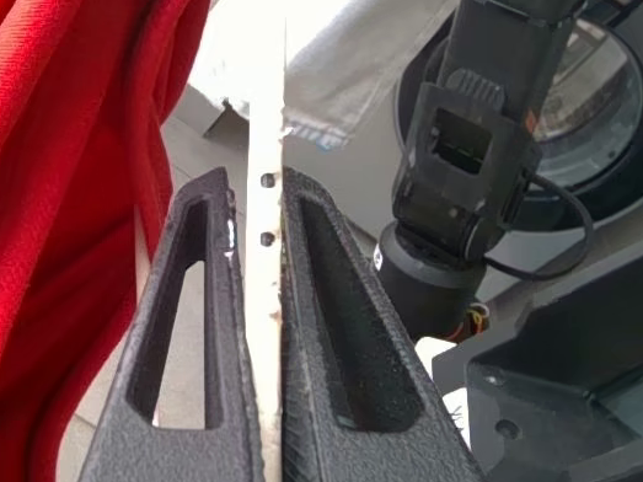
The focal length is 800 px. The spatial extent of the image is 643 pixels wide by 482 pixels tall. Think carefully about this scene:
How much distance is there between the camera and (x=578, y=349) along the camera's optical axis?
0.316m

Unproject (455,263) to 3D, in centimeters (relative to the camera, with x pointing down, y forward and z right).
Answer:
(1.7, 63.6, 9.8)

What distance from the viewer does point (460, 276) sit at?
64.1 centimetres

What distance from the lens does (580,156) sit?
149.2 centimetres

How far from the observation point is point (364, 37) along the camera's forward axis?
0.727 m

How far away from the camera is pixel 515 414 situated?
302 millimetres

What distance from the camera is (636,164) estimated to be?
1.472 m

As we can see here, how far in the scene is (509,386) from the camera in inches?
12.52

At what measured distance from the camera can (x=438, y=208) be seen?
24.22 inches

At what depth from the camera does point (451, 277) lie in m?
0.638
